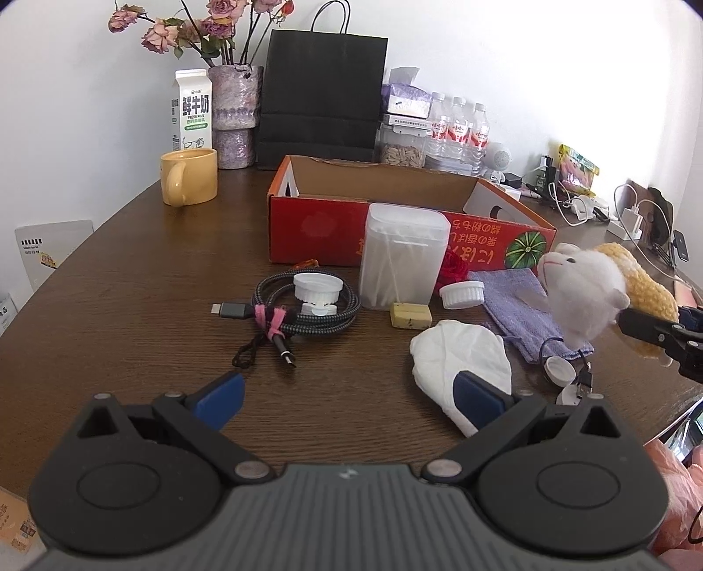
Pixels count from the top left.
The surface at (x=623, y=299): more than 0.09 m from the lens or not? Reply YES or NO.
YES

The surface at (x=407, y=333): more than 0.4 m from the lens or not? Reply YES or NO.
NO

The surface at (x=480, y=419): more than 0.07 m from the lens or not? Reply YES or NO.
YES

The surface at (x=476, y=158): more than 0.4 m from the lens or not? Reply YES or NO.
YES

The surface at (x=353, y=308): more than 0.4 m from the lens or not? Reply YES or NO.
NO

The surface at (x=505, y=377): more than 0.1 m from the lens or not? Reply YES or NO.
YES

